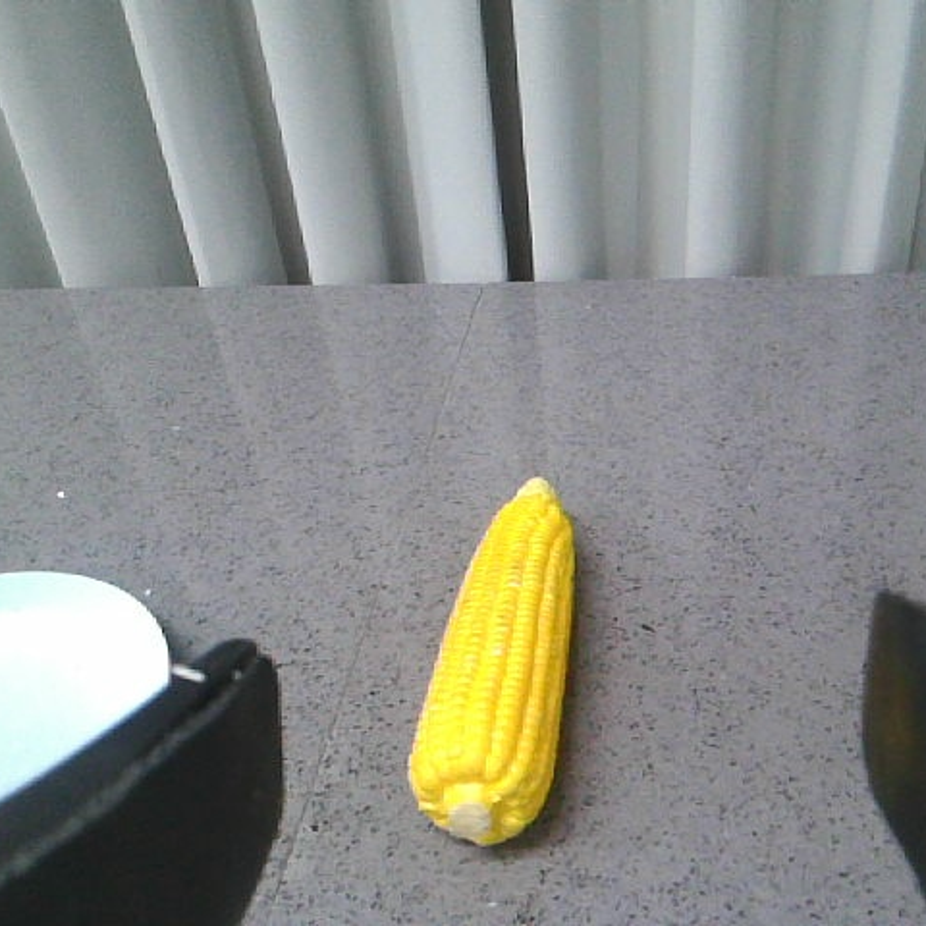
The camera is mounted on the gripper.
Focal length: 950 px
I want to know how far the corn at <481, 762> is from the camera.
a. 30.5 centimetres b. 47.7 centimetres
a. 30.5 centimetres
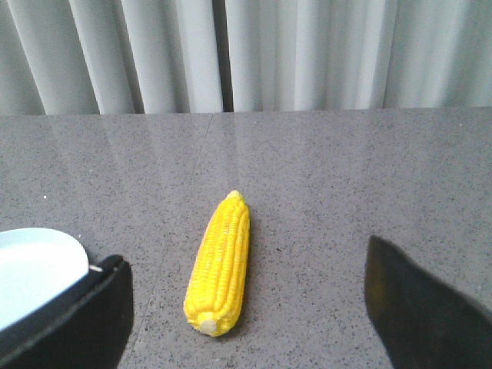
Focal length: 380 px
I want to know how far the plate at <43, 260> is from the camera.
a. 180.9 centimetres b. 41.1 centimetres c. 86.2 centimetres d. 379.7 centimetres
b. 41.1 centimetres
